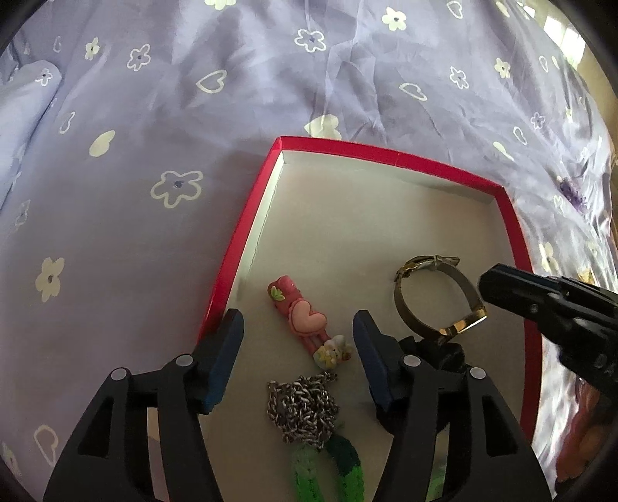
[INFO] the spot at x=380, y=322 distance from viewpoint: 13.1 centimetres
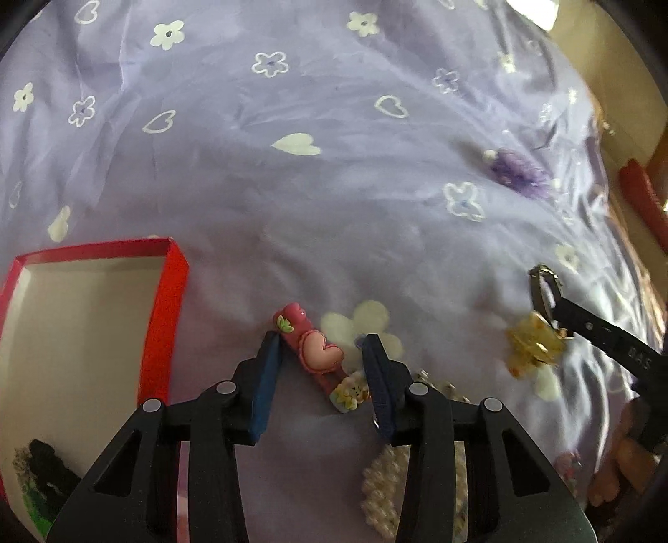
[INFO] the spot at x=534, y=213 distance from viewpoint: 19.9 centimetres
